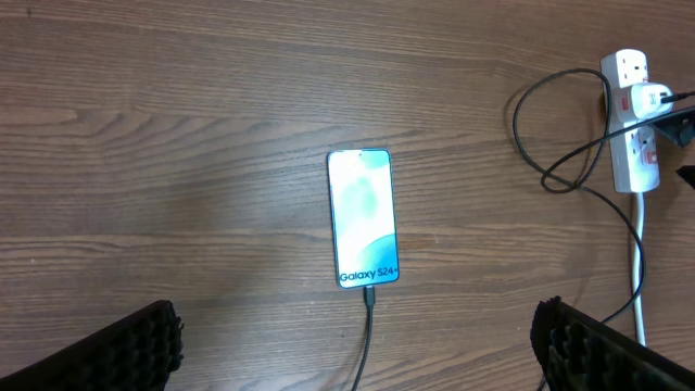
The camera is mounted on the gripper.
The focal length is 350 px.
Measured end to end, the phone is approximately 15.7 cm.
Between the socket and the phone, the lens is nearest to the phone.
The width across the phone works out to 7.4 cm.
